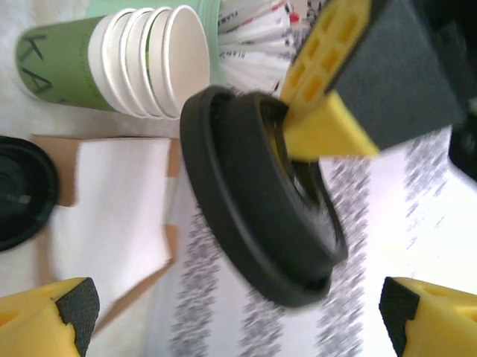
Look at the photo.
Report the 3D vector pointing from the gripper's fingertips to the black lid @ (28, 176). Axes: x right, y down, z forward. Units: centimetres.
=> [-18.0, -4.0, 15.4]
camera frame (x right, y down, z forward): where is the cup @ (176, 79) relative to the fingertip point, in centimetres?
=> [-4.7, -11.0, 12.2]
